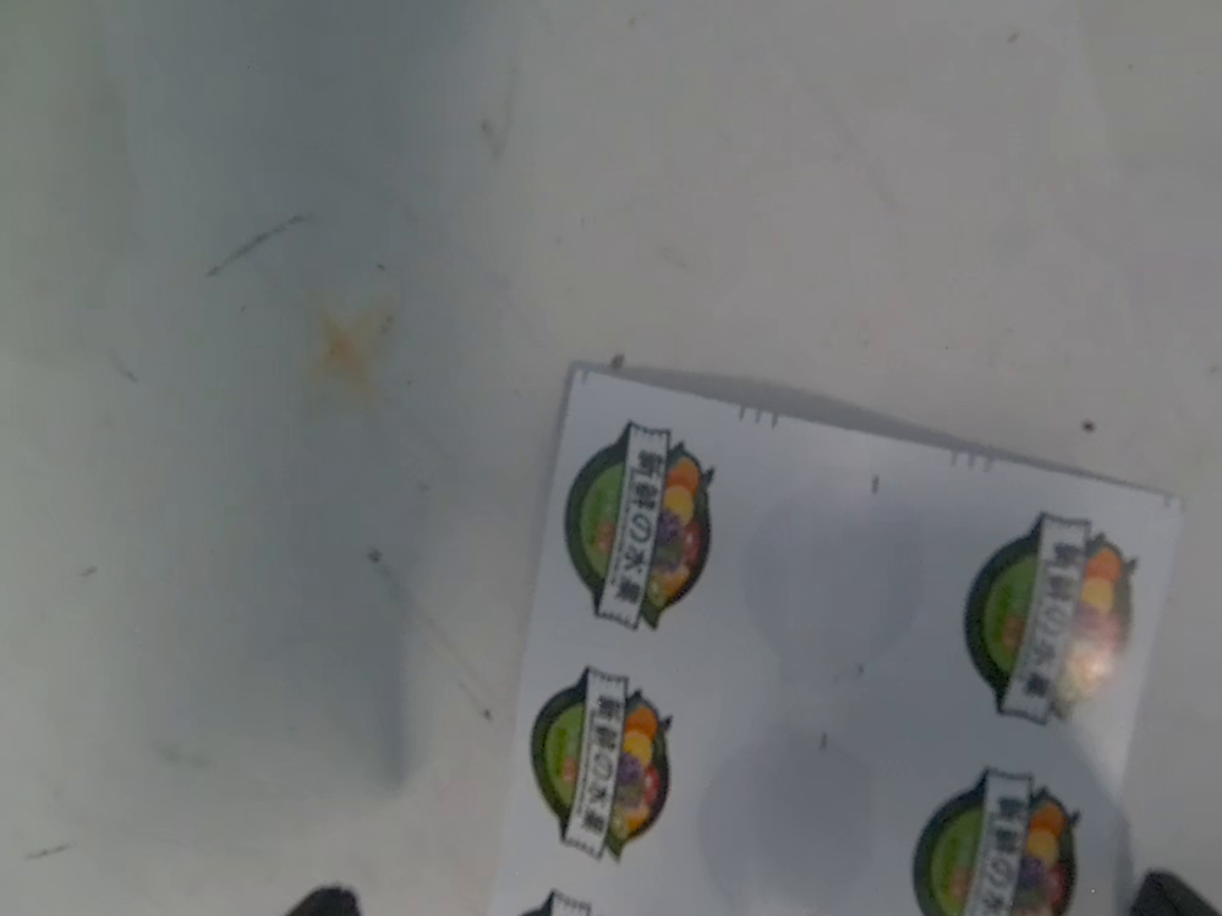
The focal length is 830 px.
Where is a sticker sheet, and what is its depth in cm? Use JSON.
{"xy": [821, 700], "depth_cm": 10.5}
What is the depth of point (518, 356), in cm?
10.9
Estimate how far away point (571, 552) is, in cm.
10.9
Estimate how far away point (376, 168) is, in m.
0.11
